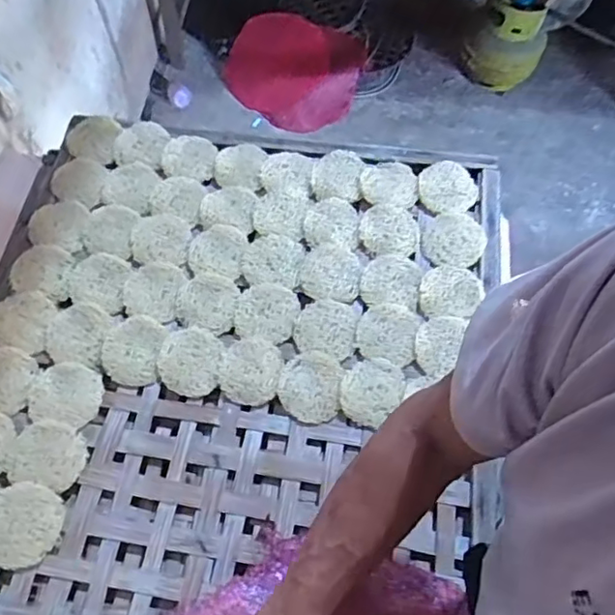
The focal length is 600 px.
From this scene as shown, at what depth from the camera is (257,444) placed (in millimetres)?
665

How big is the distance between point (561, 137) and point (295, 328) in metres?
1.266

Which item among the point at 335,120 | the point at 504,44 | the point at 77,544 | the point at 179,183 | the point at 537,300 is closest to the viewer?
the point at 537,300

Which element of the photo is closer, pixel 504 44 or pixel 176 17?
pixel 504 44

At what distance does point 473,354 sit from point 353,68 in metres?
1.516

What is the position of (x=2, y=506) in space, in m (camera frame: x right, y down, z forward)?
(-0.310, 0.202, 0.610)

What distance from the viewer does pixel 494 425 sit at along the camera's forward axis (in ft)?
1.238

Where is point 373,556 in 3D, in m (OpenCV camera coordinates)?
(0.051, 0.191, 0.462)

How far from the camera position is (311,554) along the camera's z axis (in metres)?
0.488

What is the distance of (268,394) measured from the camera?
67.5cm

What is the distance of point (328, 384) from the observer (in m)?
0.677

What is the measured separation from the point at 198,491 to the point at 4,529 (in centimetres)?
19.4

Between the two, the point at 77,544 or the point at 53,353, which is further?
the point at 53,353

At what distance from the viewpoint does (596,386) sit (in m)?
0.280

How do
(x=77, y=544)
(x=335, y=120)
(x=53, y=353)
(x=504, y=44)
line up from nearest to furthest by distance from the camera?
(x=77, y=544) → (x=53, y=353) → (x=504, y=44) → (x=335, y=120)

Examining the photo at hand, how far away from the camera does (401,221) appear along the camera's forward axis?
29.65 inches

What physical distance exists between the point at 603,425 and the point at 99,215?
2.123 feet

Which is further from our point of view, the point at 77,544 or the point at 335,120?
the point at 335,120

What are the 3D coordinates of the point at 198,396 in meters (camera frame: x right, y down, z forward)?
(-0.123, 0.101, 0.680)

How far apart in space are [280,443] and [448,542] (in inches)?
7.99

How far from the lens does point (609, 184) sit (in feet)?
5.169

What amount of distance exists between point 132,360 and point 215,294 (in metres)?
0.122

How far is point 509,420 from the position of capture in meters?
0.366
